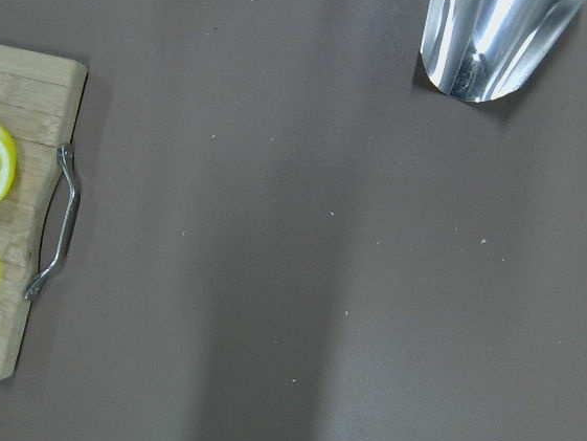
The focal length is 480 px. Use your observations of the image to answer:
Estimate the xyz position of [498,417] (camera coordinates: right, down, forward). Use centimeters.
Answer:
(13.8, 13.2, 32.5)

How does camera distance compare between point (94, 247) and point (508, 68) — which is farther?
point (94, 247)

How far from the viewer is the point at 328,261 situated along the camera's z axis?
343mm

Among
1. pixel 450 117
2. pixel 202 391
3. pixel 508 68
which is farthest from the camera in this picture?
pixel 202 391

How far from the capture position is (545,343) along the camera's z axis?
0.32 meters

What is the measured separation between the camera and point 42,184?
0.36 metres

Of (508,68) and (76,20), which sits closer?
(508,68)

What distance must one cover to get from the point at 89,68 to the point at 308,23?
0.559 ft

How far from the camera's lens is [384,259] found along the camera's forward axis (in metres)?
0.34

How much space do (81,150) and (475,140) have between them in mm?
290

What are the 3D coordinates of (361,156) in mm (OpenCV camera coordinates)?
(48, -45, 340)

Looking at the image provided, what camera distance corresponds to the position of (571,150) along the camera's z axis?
0.32m

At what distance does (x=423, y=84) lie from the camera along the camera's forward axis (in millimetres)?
335

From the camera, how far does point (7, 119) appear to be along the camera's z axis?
361 millimetres

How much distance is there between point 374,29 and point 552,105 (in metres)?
0.13

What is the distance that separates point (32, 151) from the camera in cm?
35.8

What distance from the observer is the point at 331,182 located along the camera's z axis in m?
0.34

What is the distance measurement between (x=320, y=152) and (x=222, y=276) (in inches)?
4.50

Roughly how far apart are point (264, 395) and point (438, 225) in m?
0.17

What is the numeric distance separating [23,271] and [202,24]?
0.739 feet

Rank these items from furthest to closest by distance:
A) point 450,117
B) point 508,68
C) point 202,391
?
point 202,391
point 450,117
point 508,68

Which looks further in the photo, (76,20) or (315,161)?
(76,20)

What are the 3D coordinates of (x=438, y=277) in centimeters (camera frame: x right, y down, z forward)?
(10.0, 3.9, 33.2)
